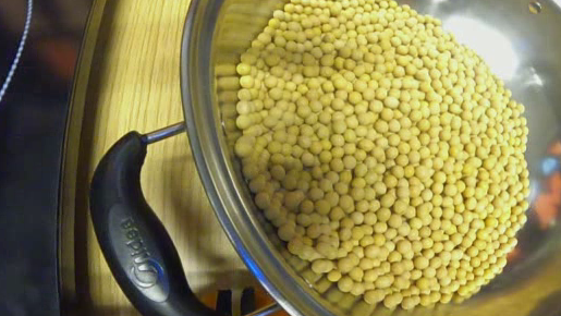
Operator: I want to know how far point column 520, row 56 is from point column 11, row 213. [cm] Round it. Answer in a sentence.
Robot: A string stretched from point column 520, row 56 to point column 11, row 213 would measure 31 cm.
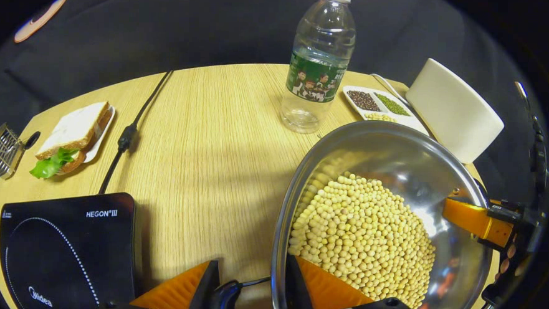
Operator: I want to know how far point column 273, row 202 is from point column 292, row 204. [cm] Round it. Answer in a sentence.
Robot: A string stretched from point column 273, row 202 to point column 292, row 204 would measure 8 cm.
